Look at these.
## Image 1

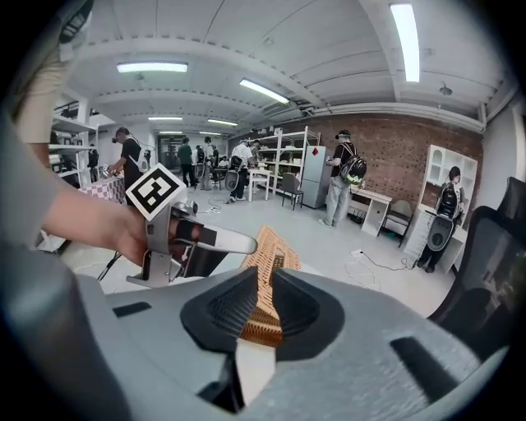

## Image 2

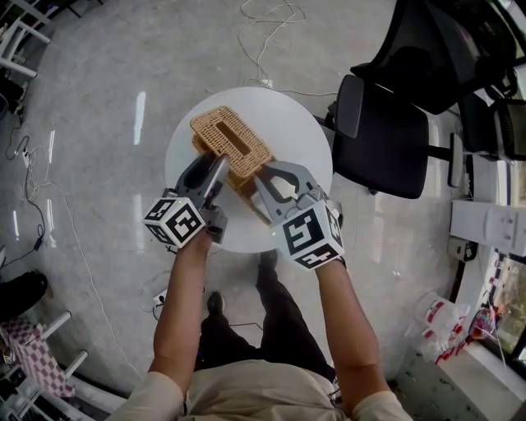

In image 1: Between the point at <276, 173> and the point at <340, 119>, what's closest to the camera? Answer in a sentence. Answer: Comparing the point at <276, 173> and the point at <340, 119>, the smaller distance from the camera belongs to the point at <340, 119>.
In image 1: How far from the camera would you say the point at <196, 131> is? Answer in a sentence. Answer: The distance from the camera to the point at <196, 131> comes out to 528 cm.
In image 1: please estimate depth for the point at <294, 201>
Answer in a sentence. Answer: The picture puts the point at <294, 201> at a depth of 284 cm.
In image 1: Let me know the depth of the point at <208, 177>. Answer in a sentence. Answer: Measured from the camera, the point at <208, 177> is 384 cm away.
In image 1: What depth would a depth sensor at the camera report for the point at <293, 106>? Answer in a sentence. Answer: The distance from the camera to the point at <293, 106> is 290 cm.
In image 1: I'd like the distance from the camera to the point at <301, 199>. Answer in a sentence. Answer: The distance between the lens and the point at <301, 199> is 325 cm.
